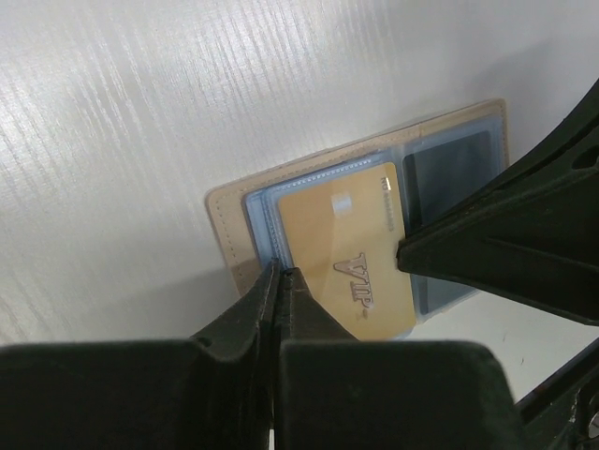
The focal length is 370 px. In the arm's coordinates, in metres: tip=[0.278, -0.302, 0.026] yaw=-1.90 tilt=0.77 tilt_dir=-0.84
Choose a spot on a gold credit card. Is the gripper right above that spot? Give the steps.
Gold credit card: pixel (342, 222)
Where the gripper would land: (276, 268)
Offset right in the image ≈ 0.025 m
Offset up in the image ≈ 0.020 m
Image right, in the arm's axes = (cos(yaw), sin(yaw)) = (cos(-1.90), sin(-1.90)) = (-0.323, -0.946)
Image up, in the arm's axes = (-sin(yaw), cos(yaw)) = (0.946, -0.323)
Move = offset right × image right + offset up × image up = 0.025 × (-0.323, -0.946) + 0.020 × (0.946, -0.323) = (0.011, -0.030) m
Goal = tip + move = (0.278, -0.302) + (0.011, -0.030) = (0.289, -0.332) m
Distance to move = √(0.011² + (-0.030)²) = 0.032 m
Lined up (within 0.02 m)? 0.032 ≥ 0.02, so no
